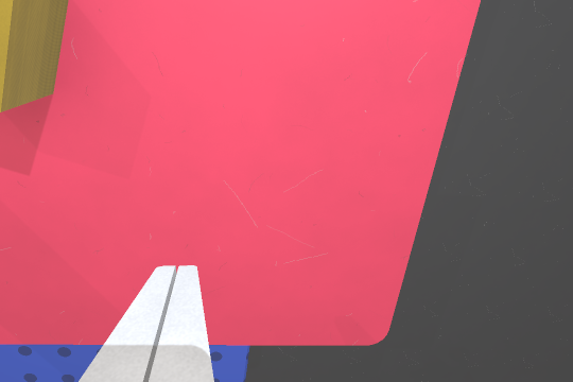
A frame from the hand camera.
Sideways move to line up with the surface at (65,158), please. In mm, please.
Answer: Left 91 mm
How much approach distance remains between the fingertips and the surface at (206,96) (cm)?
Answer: 13.2 cm
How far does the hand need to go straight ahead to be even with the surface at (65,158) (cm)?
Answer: 12.8 cm
